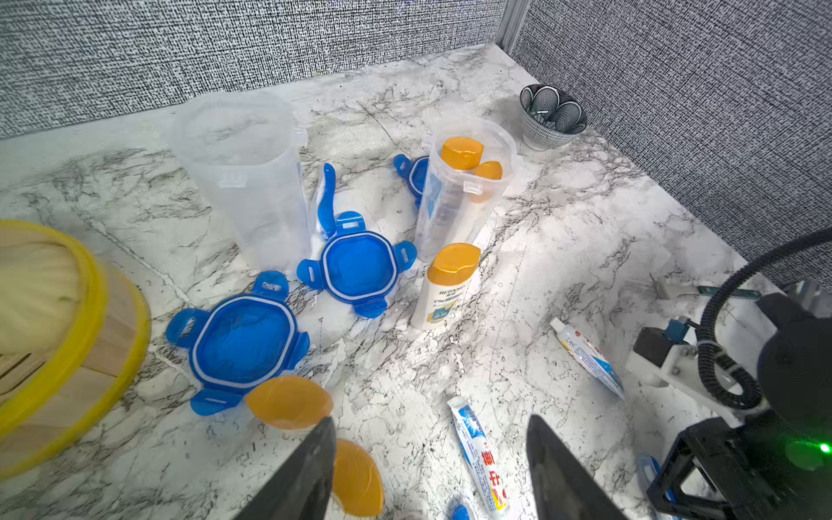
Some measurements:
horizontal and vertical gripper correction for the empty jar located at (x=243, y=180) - 11.9 cm left; 4.8 cm up
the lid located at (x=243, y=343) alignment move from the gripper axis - 16.3 cm left; 8.9 cm down
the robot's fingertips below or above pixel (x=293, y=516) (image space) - above
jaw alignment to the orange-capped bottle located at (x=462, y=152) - 3.4 cm right; 5.4 cm up
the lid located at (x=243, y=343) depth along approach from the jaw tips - 14.1 cm
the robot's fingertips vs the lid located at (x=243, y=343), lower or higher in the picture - lower
